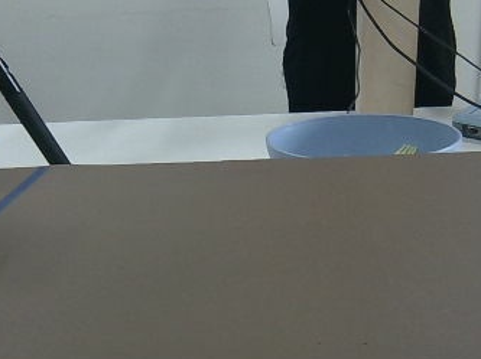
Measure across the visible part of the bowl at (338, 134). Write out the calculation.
True span ≈ 19.7 cm
Edge pixels: (266, 137), (456, 131)
Apparent span = √((456 - 266)² + (137 - 131)²) = 190 px
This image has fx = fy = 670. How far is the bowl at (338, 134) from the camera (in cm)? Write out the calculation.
Distance from the camera = focal length × true span / apparent span = 670 × 19.7 / 190 = 69.5 cm
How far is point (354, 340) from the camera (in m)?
0.316
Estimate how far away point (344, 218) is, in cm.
45.9
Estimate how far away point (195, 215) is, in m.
0.479
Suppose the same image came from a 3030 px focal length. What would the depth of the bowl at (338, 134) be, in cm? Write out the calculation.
Distance from the camera = focal length × true span / apparent span = 3030 × 19.7 / 190 = 314.2 cm
